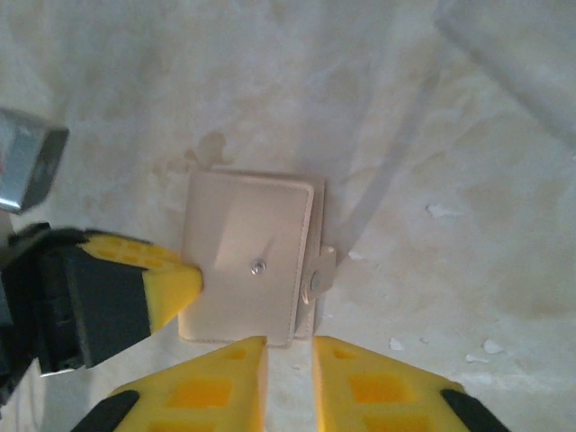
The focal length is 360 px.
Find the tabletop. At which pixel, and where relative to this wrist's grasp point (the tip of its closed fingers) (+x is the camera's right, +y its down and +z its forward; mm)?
(406,135), offset (63, -81, 97)

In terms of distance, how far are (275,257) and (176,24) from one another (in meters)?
0.195

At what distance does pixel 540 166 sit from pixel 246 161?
0.166 m

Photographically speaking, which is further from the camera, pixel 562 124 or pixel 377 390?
pixel 562 124

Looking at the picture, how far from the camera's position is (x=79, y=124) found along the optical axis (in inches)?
12.87

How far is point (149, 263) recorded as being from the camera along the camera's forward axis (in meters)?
0.191

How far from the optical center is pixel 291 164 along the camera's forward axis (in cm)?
22.4

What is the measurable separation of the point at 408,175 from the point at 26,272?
0.631 feet

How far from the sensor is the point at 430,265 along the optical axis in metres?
0.188

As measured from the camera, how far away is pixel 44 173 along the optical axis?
0.170m

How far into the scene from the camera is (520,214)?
0.549 ft

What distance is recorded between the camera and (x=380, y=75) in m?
0.195

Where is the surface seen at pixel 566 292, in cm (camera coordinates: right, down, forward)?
(12.7, 3.3, 16.0)

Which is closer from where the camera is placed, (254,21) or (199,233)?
(199,233)

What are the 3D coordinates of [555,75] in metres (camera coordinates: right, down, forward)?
(0.121, -0.065, 0.158)

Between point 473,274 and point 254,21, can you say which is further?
point 254,21

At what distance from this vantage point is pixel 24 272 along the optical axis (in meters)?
0.157

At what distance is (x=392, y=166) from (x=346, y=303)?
0.084 m
